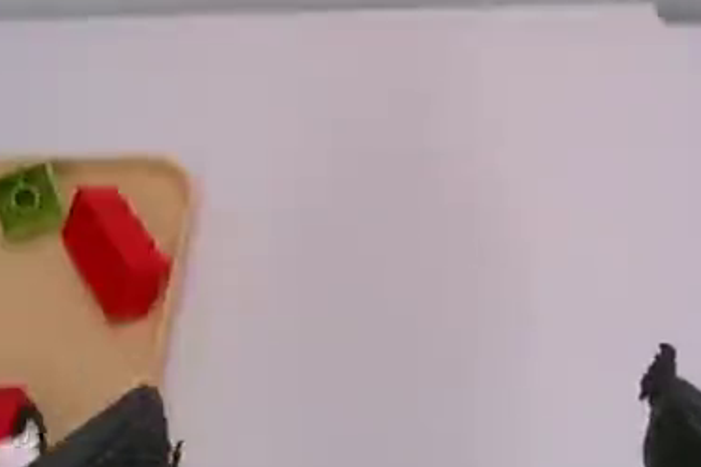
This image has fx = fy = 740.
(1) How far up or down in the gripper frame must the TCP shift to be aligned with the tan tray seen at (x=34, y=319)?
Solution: down by 14.8 centimetres
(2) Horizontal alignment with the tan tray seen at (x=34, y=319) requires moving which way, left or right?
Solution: left
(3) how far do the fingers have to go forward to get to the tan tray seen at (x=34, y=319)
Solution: 20.4 centimetres
